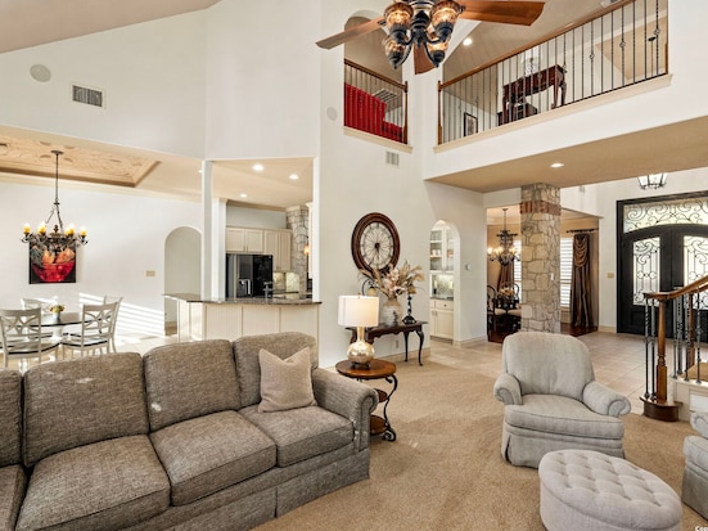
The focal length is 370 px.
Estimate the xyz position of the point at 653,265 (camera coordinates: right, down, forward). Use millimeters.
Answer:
(6140, 1, 7949)

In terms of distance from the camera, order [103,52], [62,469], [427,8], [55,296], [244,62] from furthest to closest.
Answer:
[55,296] > [244,62] > [103,52] > [427,8] > [62,469]

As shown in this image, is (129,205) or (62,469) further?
(129,205)

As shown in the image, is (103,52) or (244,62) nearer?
(103,52)

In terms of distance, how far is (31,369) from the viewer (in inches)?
77.4

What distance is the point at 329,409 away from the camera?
103 inches

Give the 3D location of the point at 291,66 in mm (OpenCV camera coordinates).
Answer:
(-817, -2564, 4778)

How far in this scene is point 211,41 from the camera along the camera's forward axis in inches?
192

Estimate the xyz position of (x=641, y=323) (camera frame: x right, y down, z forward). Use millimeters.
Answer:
(6002, 1210, 8068)

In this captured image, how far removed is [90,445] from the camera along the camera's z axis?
1947mm

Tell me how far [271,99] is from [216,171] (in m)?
1.40

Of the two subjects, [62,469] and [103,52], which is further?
[103,52]

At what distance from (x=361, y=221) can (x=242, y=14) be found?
3096 mm

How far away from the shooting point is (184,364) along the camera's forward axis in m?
2.39

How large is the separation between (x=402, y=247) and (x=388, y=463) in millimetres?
3553

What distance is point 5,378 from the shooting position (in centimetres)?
186

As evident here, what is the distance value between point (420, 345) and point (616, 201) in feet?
20.3

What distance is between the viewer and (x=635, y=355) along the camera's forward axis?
6.33 meters

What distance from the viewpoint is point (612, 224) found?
8491 millimetres

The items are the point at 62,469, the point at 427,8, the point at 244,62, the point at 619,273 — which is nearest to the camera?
the point at 62,469

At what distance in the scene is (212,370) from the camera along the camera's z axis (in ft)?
8.18

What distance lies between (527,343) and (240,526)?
2504 millimetres

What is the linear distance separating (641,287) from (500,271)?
10.6 ft
